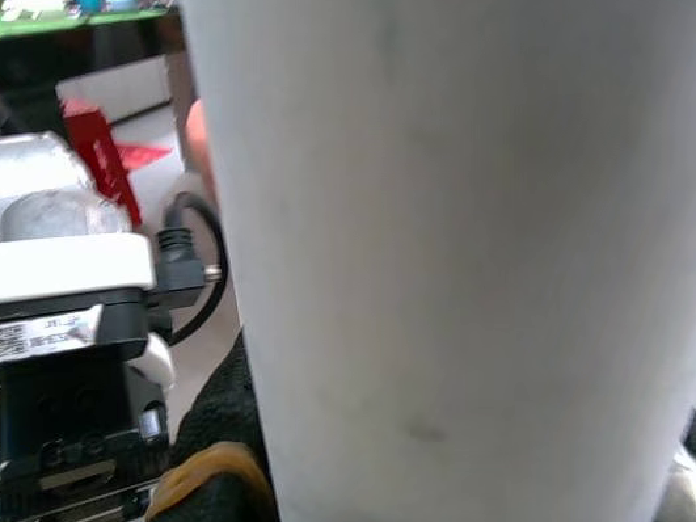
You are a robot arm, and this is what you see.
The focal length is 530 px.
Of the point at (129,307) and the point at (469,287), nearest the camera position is the point at (469,287).
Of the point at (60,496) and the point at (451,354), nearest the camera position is the point at (451,354).
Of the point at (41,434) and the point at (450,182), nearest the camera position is the point at (450,182).
